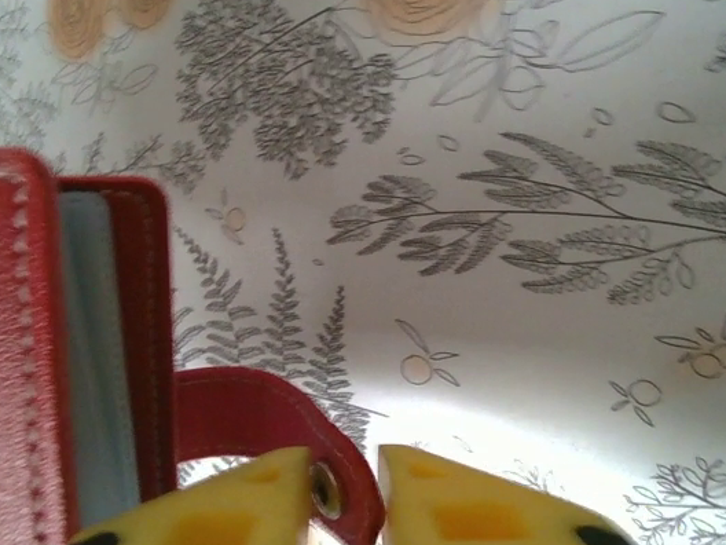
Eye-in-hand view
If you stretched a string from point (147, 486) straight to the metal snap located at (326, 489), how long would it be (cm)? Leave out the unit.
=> 2.9
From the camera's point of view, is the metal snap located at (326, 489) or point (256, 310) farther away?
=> point (256, 310)
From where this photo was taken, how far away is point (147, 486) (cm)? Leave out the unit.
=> 8.5
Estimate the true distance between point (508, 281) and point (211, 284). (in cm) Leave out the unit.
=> 9.7
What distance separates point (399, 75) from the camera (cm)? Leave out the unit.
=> 13.8
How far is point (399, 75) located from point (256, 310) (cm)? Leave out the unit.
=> 8.1
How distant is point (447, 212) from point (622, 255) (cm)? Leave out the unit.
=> 4.0
